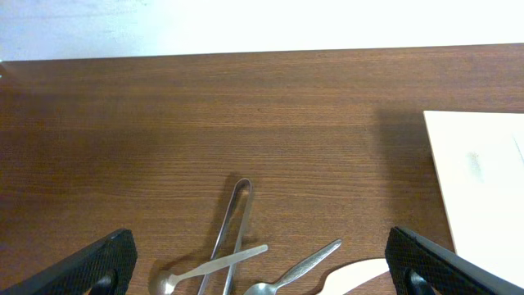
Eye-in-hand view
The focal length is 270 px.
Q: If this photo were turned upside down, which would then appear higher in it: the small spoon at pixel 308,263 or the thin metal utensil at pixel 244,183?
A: the small spoon
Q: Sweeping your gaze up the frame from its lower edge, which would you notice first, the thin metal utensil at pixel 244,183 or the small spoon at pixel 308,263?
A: the small spoon
